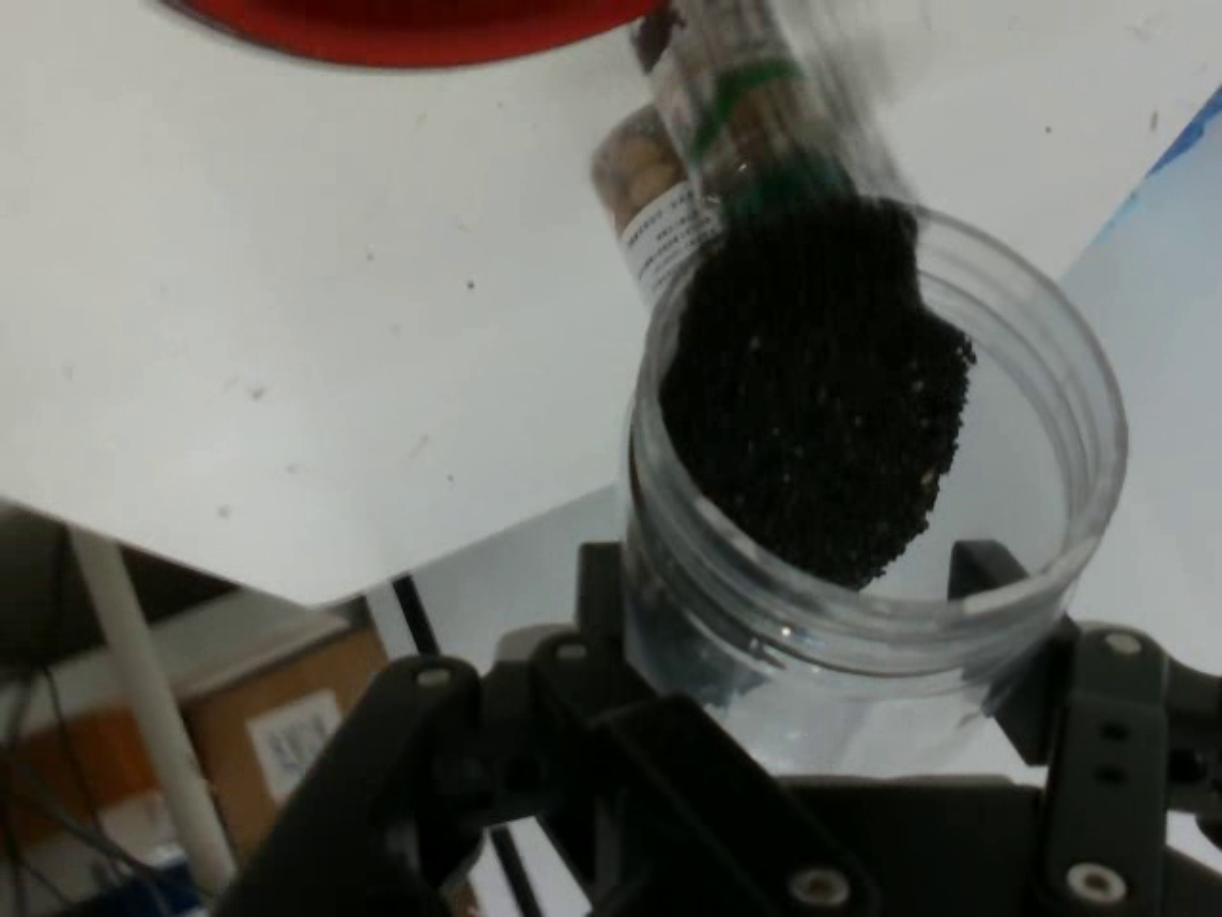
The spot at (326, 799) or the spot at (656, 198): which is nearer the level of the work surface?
spot at (656, 198)
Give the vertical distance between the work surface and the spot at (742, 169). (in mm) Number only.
76
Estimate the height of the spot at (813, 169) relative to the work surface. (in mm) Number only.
84
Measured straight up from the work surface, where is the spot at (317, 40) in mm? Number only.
61
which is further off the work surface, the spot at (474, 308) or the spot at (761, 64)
spot at (761, 64)
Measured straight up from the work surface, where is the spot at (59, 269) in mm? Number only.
0
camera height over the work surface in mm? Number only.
196
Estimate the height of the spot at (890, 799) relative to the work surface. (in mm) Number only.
207
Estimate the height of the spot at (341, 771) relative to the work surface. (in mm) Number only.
184
